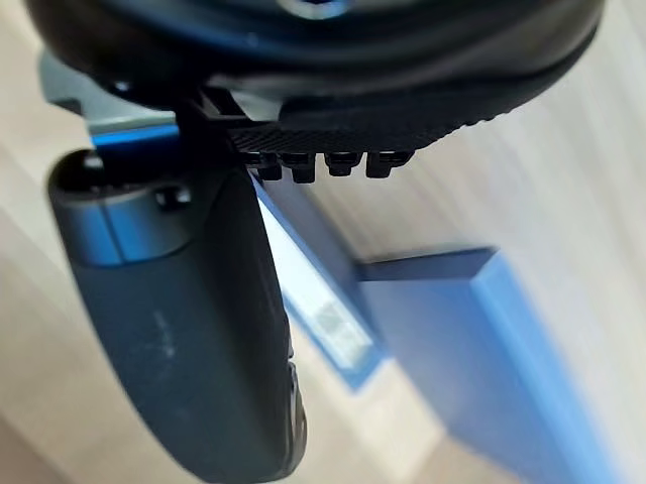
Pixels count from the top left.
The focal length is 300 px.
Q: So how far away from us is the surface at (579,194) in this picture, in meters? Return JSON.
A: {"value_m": 0.146}
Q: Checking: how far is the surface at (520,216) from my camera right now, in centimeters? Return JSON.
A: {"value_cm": 17.6}
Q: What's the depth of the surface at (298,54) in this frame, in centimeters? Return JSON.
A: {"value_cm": 4.3}
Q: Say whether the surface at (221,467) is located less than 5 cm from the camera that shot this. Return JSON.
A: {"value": false}
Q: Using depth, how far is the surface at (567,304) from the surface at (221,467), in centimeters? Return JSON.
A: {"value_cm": 21.2}
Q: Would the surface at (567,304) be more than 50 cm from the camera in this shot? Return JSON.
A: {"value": false}
